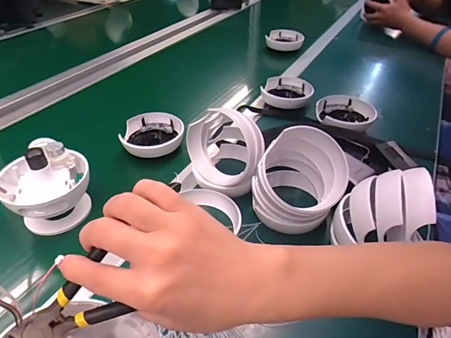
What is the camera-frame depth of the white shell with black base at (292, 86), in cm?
76.6
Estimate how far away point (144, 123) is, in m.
0.611
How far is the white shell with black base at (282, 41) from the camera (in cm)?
105.3
